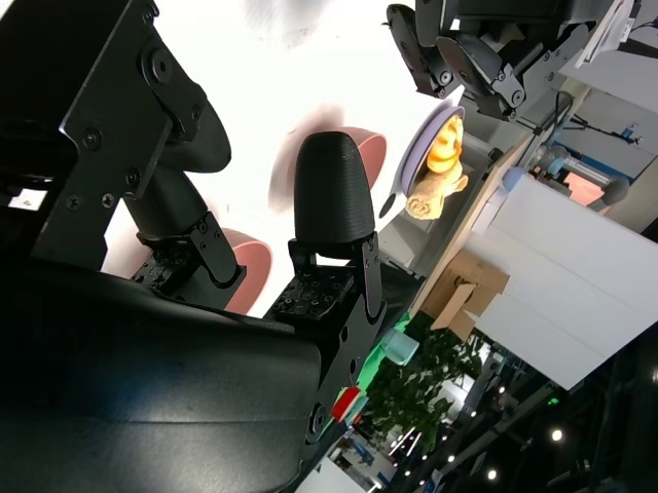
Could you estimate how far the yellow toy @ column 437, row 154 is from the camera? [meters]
0.711 m.
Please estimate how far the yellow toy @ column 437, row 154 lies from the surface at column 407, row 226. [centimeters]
184.9 cm.
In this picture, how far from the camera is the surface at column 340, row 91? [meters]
0.430 m.
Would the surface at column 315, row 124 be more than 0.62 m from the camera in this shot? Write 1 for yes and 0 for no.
0
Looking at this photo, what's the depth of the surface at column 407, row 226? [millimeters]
2537 mm.
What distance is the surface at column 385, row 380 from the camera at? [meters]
4.115 m.
